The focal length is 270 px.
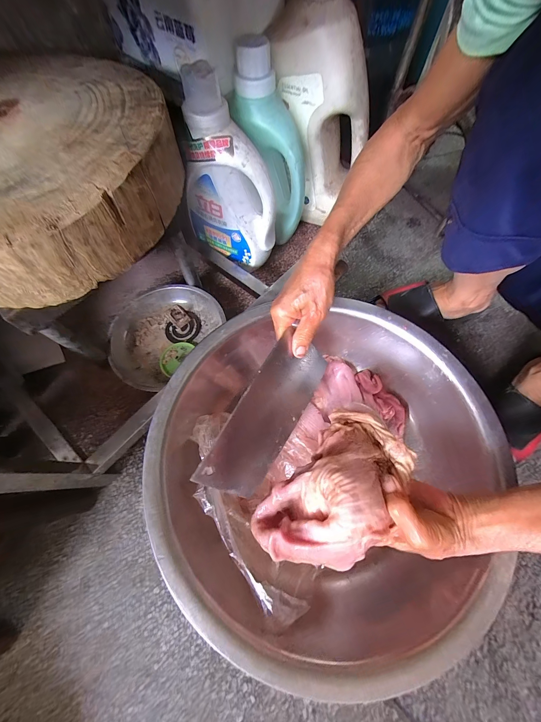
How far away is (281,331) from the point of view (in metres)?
0.329

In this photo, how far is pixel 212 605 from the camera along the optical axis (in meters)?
0.274

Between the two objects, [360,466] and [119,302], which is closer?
[360,466]

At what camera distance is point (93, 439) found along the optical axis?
0.450 m

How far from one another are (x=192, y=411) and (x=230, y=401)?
65mm

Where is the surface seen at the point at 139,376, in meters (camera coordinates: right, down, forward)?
(-0.238, 0.028, 0.484)

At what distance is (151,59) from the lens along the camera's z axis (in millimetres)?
474

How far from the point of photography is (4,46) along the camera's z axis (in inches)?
17.39

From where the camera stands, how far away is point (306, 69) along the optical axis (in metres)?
0.408

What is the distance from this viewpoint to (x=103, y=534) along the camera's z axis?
1.290 ft

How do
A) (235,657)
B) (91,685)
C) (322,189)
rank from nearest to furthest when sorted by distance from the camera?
1. (235,657)
2. (91,685)
3. (322,189)

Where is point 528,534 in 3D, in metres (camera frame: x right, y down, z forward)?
(0.236, 0.159, 0.244)

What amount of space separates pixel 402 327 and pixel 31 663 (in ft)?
2.190

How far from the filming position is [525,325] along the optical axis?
1.775 ft

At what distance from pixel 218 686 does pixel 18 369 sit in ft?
1.879

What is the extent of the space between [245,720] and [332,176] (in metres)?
0.875

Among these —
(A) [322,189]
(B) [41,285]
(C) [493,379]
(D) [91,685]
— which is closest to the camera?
(B) [41,285]

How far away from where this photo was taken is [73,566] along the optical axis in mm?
379

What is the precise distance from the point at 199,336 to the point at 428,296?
1.395ft

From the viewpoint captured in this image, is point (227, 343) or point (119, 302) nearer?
point (227, 343)

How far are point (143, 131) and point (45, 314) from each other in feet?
0.801

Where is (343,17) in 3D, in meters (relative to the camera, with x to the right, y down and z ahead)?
(0.103, -0.487, 0.379)
